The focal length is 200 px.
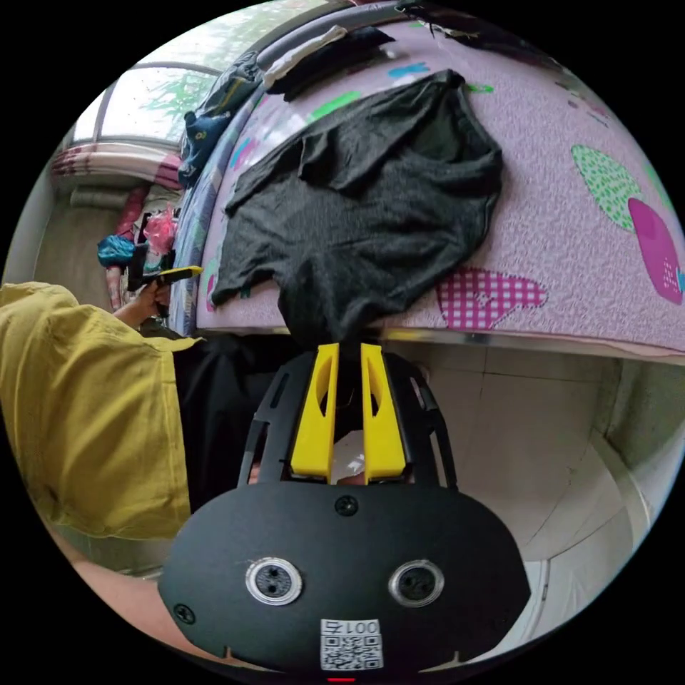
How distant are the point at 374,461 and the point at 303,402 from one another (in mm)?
37

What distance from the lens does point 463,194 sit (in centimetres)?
12.5

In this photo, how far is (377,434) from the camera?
70mm

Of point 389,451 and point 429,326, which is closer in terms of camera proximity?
point 389,451

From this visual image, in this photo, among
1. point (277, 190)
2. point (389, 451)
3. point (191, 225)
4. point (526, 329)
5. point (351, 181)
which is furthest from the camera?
point (191, 225)

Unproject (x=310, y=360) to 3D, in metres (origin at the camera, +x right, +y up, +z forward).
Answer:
(-0.018, -0.005, 0.102)

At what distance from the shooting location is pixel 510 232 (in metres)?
0.114

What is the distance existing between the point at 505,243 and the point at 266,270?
289 mm

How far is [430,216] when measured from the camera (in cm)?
14.5

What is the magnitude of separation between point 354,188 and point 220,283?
0.346 m

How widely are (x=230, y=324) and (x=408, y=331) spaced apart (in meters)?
0.346

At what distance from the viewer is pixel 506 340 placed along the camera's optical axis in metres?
0.128

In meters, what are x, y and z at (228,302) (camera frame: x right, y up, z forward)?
(-0.241, 0.097, 0.369)

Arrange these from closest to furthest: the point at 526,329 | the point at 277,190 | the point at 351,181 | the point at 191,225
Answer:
the point at 526,329 → the point at 351,181 → the point at 277,190 → the point at 191,225

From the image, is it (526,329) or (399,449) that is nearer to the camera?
(399,449)

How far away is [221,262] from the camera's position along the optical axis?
1.264 feet

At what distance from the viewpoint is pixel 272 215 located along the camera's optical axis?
0.274m

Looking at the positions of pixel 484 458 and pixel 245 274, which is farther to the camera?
pixel 484 458

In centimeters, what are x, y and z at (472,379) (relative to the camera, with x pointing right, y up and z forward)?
(46.4, -10.9, 65.3)

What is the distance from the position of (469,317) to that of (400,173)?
0.156m

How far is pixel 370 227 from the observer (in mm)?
181

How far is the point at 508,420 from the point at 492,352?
0.260 meters

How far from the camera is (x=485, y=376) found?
0.622m
